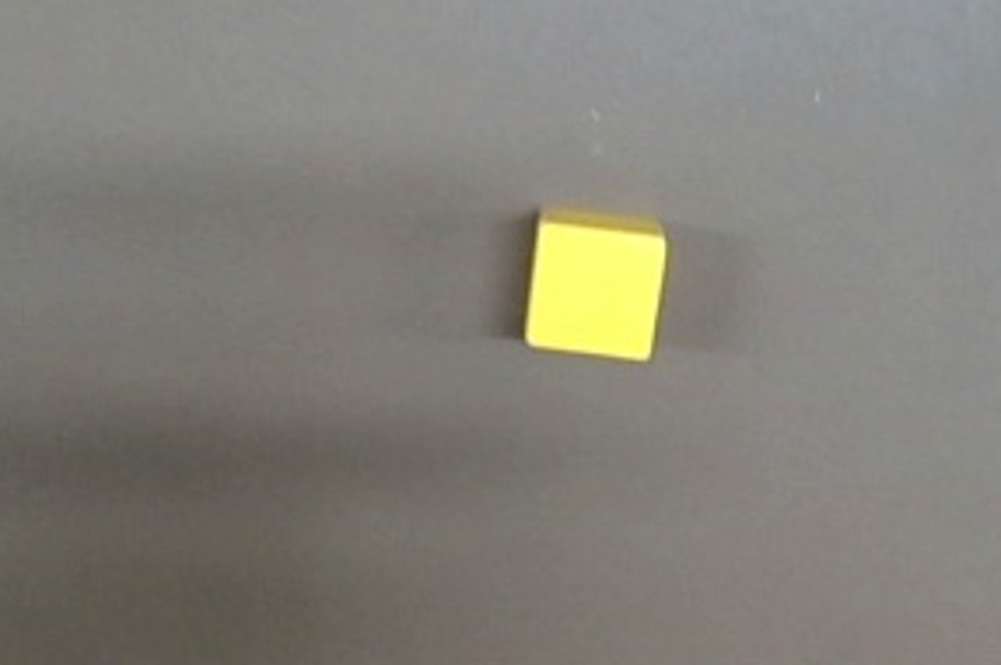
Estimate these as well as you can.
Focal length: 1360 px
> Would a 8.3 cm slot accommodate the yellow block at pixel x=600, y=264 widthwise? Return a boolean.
True
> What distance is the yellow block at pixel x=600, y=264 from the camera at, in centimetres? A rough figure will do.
It's roughly 53 cm from the lens.
